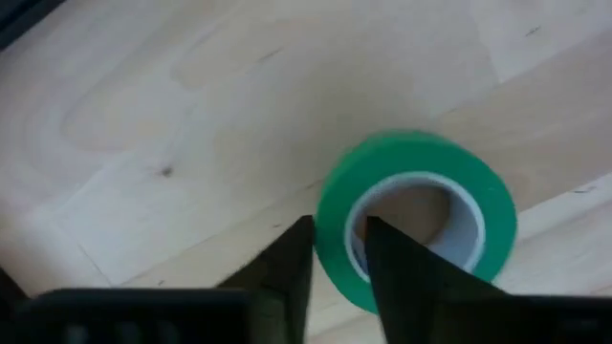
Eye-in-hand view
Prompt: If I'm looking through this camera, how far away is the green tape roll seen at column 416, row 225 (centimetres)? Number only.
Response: 11.8

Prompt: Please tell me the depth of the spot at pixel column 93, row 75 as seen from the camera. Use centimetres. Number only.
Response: 11.0

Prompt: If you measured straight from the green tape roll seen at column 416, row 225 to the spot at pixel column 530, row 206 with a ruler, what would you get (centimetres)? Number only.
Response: 4.1

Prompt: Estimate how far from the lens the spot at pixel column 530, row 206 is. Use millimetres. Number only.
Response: 113

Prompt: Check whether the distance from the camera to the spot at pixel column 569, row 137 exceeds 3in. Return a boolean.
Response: true

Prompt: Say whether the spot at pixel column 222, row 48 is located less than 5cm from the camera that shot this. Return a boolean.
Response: false

